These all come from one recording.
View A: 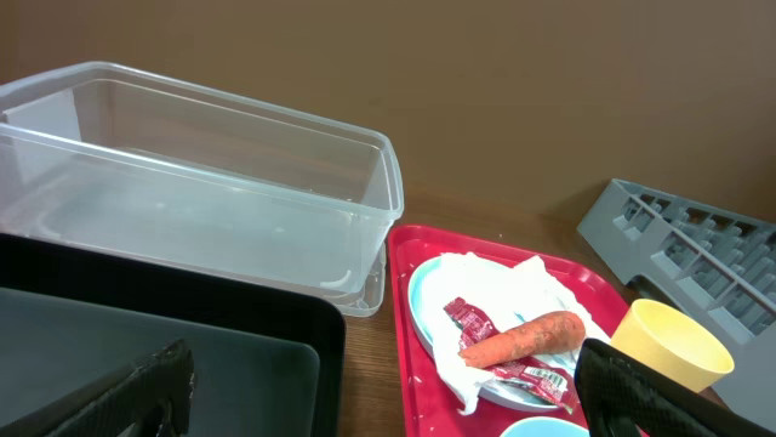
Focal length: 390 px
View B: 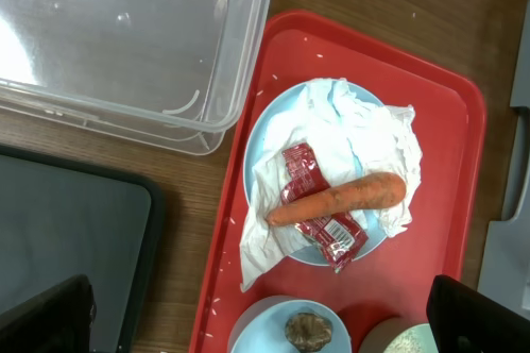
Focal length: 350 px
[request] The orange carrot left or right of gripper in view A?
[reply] right
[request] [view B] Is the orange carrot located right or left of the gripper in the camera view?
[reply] right
